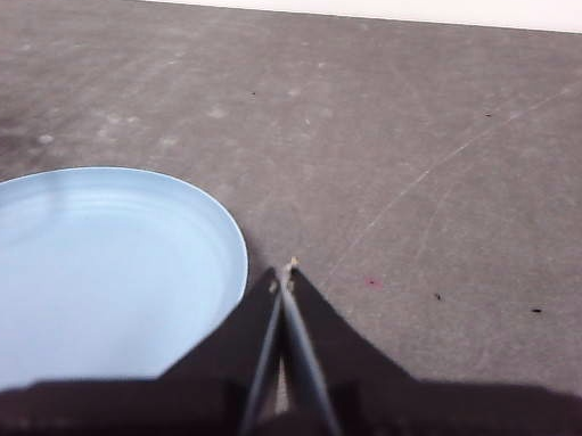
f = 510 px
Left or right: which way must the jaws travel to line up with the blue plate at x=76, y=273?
Going by the photo, left.
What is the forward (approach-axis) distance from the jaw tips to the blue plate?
14.3 centimetres more.
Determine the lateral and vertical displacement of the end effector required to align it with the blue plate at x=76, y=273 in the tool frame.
The gripper should go 11.8 centimetres left and 8.5 centimetres down.
